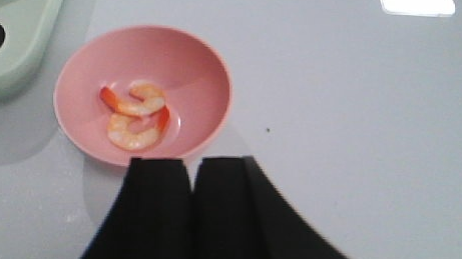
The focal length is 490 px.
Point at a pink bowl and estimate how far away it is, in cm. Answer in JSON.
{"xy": [162, 55], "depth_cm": 42.2}
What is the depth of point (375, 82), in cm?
45.4
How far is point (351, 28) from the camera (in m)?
0.50
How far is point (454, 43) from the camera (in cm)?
48.7
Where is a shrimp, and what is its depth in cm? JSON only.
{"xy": [129, 140], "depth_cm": 39.6}
